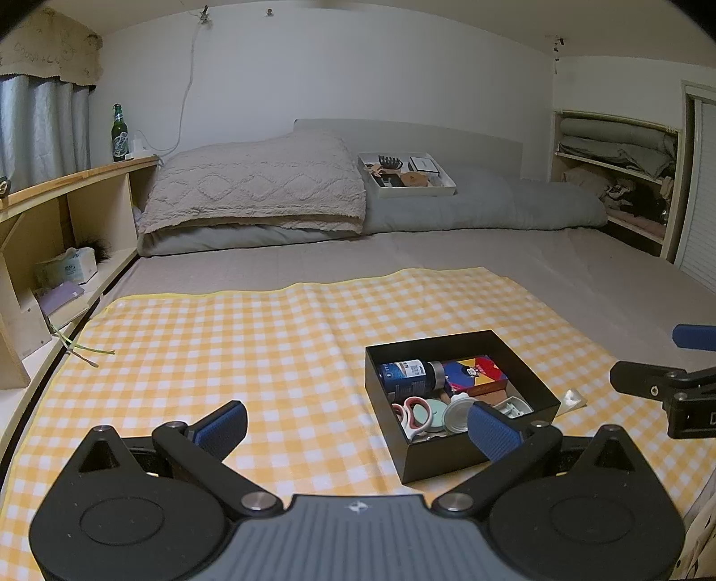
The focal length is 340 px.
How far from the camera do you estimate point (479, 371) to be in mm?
427

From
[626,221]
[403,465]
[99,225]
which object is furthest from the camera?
[626,221]

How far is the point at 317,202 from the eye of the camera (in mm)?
924

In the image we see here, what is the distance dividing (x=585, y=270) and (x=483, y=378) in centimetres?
72.2

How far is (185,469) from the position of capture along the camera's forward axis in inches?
2.60

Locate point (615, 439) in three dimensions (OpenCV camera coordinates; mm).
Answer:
(72, 33, 68)

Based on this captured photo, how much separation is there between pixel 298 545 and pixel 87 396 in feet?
1.661

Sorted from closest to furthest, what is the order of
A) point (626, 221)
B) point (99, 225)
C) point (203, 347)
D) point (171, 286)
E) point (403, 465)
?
point (403, 465)
point (203, 347)
point (171, 286)
point (99, 225)
point (626, 221)

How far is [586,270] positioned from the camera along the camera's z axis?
0.843 metres

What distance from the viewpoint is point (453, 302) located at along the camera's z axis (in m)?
0.652

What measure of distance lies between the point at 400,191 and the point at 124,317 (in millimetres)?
906

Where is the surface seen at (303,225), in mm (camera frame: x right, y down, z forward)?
(-159, -284, 953)

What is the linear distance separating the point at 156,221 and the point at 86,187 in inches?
12.35

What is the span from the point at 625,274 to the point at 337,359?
98.8 cm

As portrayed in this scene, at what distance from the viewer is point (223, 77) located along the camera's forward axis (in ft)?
3.117

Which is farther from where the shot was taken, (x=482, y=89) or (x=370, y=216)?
(x=482, y=89)

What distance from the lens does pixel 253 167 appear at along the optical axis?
893 millimetres

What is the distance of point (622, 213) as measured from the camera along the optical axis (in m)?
1.121

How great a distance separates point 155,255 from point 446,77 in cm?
136.0

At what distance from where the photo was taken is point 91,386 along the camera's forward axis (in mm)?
382

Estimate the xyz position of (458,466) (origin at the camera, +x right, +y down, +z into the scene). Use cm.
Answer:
(10.9, 15.7, 32.4)

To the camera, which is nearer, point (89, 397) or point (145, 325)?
point (89, 397)

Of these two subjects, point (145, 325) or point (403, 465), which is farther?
point (145, 325)
